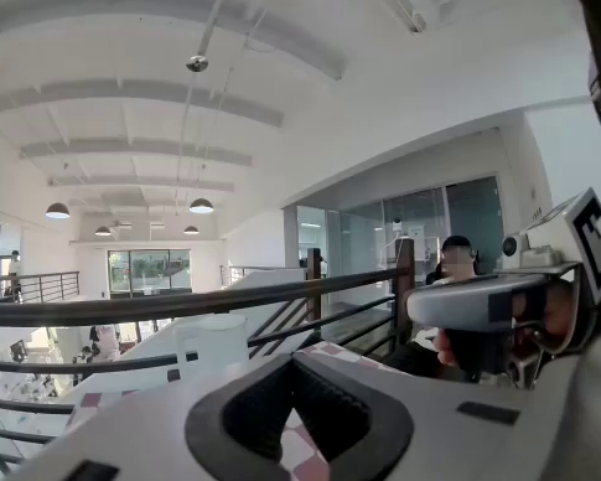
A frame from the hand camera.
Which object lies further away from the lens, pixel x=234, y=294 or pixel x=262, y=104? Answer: pixel x=262, y=104
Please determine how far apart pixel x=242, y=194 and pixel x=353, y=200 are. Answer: 2.92 m
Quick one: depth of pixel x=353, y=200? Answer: 4.32 m
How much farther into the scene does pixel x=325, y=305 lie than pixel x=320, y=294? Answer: 3.36 m
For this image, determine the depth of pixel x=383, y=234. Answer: 4.04 m
